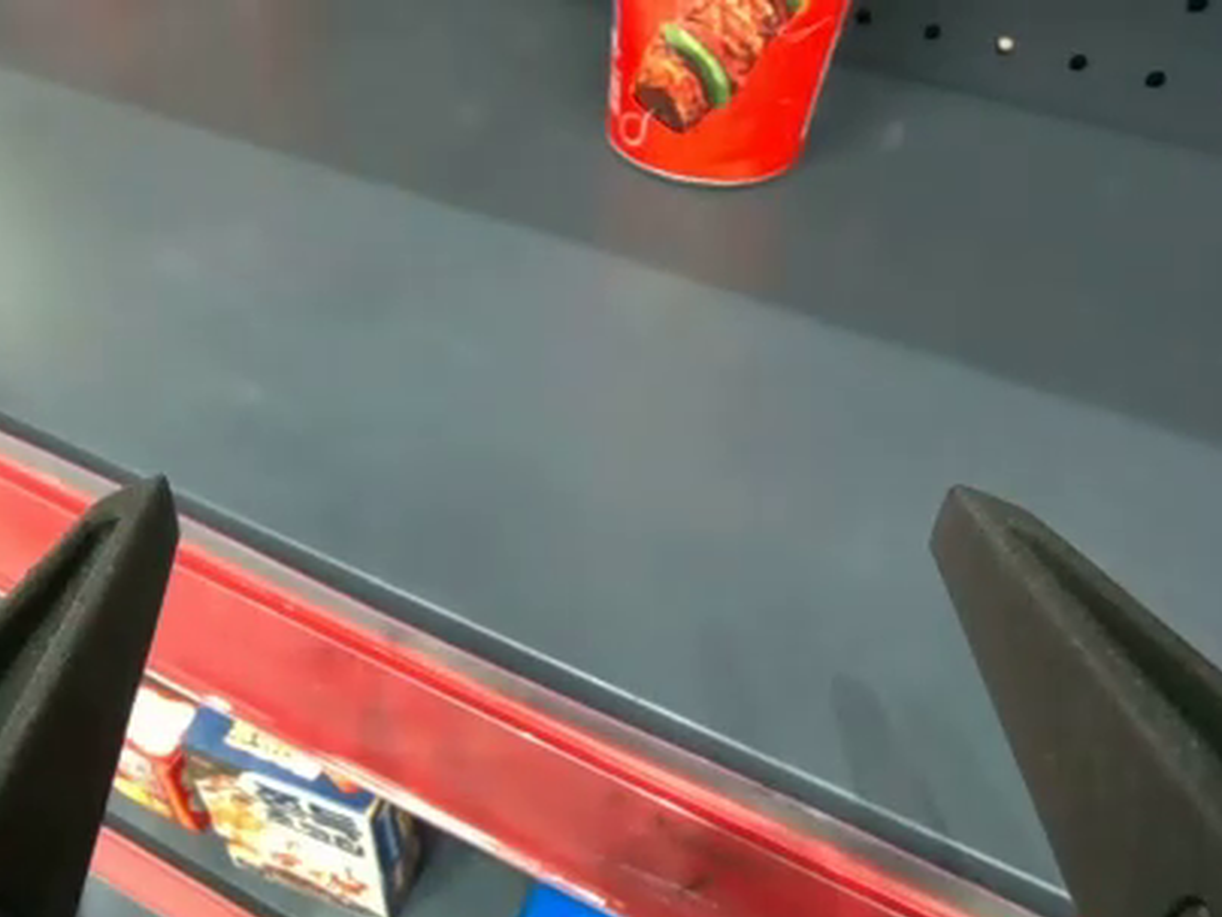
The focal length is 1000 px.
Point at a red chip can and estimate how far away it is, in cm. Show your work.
Pixel: (721, 62)
Edge pixels: (609, 92), (815, 92)
Size in the image = 815 - 609 = 206 px
True size ≈ 6.6 cm
Depth = focal length · true size / size in the image = 1000 · 6.6 / 206 = 32.0 cm
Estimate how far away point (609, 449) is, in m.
0.265
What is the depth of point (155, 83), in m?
0.366
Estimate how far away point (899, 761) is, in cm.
21.5
